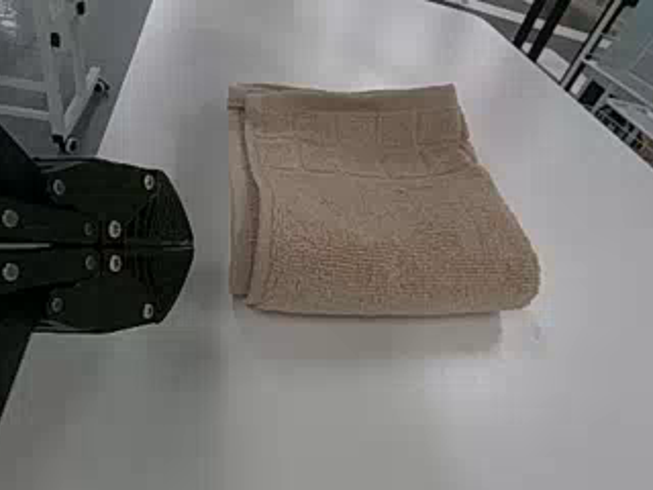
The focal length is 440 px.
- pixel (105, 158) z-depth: 28 cm
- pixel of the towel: (382, 215)
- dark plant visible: no
